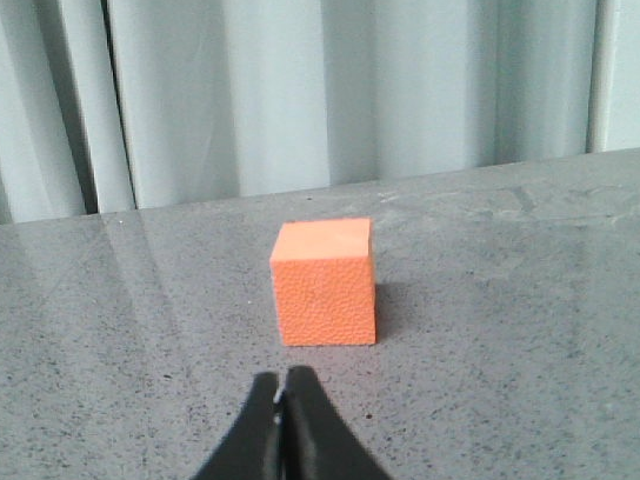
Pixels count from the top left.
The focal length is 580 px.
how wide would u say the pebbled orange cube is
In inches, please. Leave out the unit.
2.3

